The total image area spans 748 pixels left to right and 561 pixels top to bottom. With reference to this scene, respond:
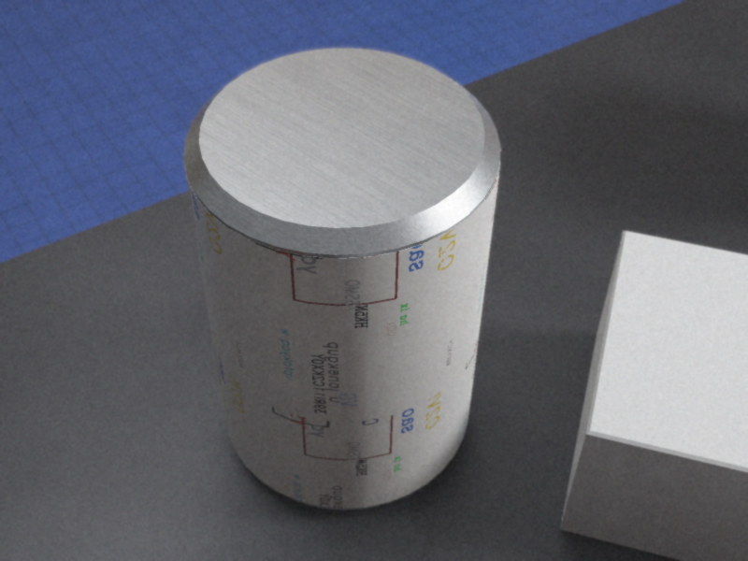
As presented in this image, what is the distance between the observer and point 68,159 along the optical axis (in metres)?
1.486

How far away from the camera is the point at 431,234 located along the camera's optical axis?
0.222 m

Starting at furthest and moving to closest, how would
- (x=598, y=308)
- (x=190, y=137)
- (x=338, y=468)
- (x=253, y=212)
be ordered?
1. (x=598, y=308)
2. (x=338, y=468)
3. (x=190, y=137)
4. (x=253, y=212)

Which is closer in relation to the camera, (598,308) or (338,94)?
(338,94)

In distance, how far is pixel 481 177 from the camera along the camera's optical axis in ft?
0.759

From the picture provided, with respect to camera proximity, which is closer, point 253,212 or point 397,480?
point 253,212

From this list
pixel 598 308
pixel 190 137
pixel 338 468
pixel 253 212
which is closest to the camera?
pixel 253 212

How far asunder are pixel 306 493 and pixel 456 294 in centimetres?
8.1

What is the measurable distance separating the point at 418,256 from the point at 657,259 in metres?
0.104

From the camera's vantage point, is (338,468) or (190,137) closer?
(190,137)

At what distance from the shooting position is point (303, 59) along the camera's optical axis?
0.259m

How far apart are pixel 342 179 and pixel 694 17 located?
306mm

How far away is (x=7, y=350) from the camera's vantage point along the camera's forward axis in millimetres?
336

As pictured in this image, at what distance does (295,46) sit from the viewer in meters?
1.685

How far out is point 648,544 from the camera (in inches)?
11.20

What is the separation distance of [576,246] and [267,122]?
0.536 feet

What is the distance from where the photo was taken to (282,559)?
11.24 inches

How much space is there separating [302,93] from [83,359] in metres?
0.133

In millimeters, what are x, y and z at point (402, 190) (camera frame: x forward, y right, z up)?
(226, 6, 20)

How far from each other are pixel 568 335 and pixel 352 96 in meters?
0.132

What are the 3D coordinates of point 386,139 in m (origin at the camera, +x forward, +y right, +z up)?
(0.237, 0.003, 0.032)

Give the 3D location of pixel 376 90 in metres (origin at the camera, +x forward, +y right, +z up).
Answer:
(0.250, 0.001, 0.046)

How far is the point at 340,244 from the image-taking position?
217 millimetres
